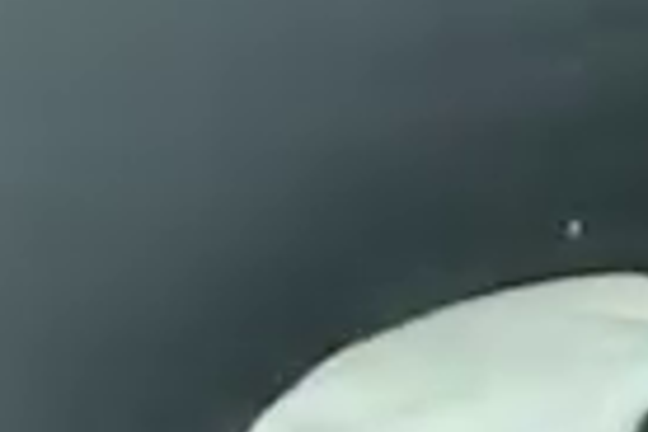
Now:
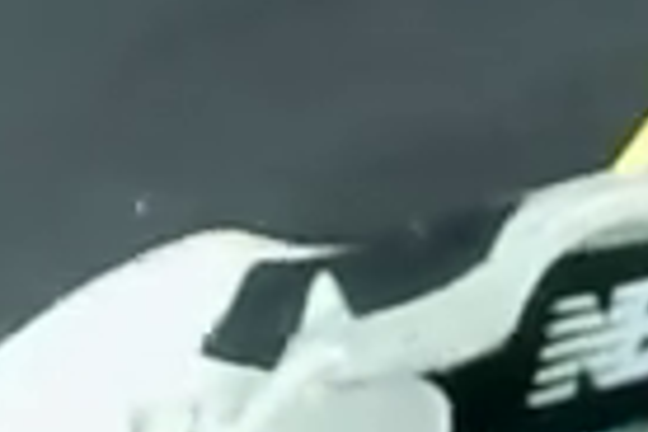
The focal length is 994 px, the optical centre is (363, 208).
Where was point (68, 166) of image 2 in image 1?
[503, 159]
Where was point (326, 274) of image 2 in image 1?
out of view
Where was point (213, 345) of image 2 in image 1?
out of view
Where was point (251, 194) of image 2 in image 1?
out of view
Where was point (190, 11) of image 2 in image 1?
out of view
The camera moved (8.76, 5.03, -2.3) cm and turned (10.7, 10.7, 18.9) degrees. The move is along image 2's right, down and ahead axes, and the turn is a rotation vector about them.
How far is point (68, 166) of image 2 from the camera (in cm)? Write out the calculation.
Match in image 1: (503, 159)
Lens distortion: too large to triangulate
Depth by eye ≈ 32.0 cm
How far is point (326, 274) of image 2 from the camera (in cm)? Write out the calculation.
Match in image 1: out of view, so can't triangulate
Depth by eye ≈ 28.0 cm
